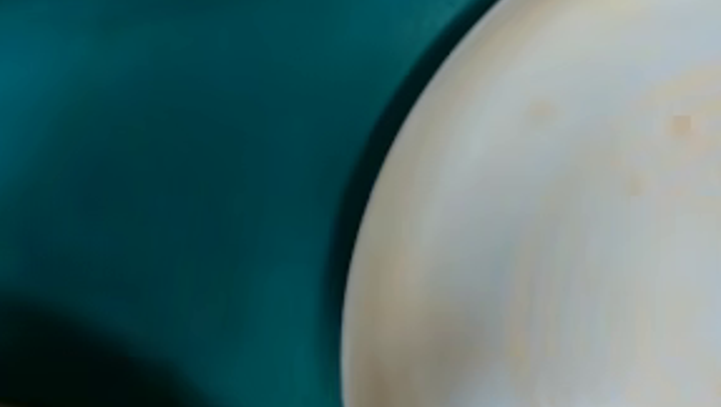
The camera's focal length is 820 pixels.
measured depth of the surface at (656, 8): 6.4 in
line length the surface at (141, 36) to the surface at (408, 207): 2.5 in
the surface at (46, 11) camera distance: 6.4 in
